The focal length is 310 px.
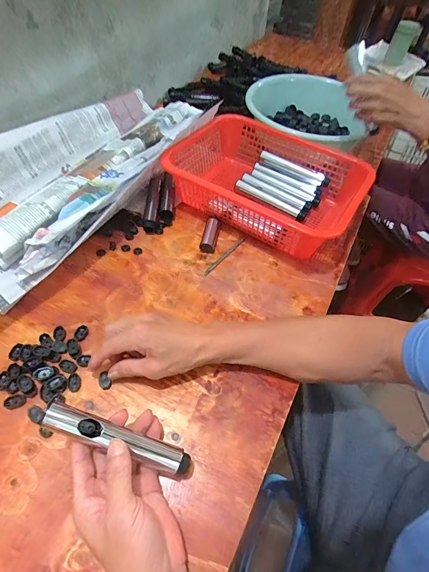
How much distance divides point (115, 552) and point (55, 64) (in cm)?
72.6

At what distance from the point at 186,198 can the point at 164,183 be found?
58mm

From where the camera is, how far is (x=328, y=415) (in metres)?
0.48

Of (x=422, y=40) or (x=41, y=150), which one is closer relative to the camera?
(x=41, y=150)

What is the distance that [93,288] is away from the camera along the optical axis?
0.48 metres

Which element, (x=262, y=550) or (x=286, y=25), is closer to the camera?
(x=262, y=550)

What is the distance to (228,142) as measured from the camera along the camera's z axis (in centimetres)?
67.9

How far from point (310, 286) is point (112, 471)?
0.38 meters

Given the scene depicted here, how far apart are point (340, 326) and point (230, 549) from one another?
10.46 inches

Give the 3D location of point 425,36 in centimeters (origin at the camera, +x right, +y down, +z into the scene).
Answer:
(122.3, -144.9, 182.0)

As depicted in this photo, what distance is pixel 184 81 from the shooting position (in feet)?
3.03

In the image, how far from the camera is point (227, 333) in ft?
1.28

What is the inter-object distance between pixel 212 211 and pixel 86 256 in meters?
0.23

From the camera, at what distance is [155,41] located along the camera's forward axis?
749 millimetres

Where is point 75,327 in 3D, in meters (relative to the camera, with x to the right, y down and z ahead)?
(-0.195, 0.058, 0.439)

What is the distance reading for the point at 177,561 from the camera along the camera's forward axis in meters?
0.28

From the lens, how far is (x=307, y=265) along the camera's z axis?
20.90 inches

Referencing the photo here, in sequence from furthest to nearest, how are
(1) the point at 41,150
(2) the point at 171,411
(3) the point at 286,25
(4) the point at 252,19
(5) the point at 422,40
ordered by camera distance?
(5) the point at 422,40, (3) the point at 286,25, (4) the point at 252,19, (1) the point at 41,150, (2) the point at 171,411

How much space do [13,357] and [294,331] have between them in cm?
36.0

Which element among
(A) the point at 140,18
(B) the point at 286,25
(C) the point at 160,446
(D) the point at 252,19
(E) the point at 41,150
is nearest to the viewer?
(C) the point at 160,446

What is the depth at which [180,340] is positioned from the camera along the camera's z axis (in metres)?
0.37

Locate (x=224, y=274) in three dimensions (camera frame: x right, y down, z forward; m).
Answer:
(0.016, -0.019, 0.519)

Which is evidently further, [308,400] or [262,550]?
[262,550]
